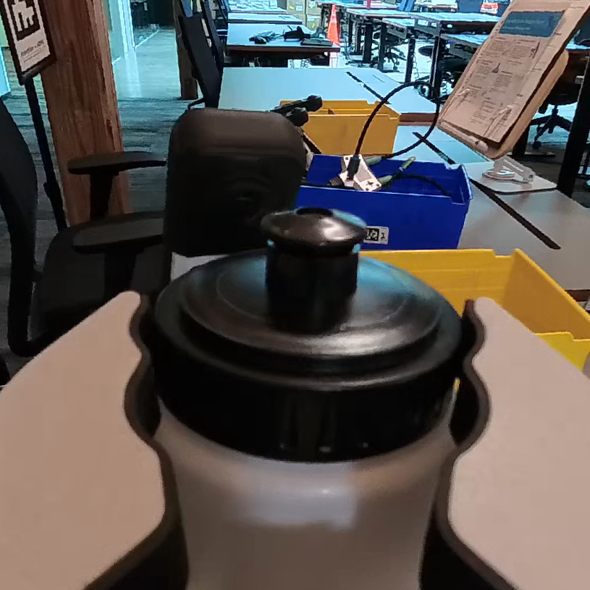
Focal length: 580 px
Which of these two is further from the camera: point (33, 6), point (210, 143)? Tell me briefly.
Comparing point (210, 143) and point (33, 6), the more distant object is point (33, 6).

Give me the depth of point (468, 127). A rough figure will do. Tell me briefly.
In this image, the depth of point (468, 127) is roughly 1.3 m.

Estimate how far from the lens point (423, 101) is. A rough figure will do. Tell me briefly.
Along the camera's viewing axis, point (423, 101) is 2.1 m out.

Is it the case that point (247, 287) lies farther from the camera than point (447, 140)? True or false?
False.

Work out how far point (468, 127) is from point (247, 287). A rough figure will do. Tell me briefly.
Point (468, 127) and point (247, 287) sit about 1.3 m from each other.

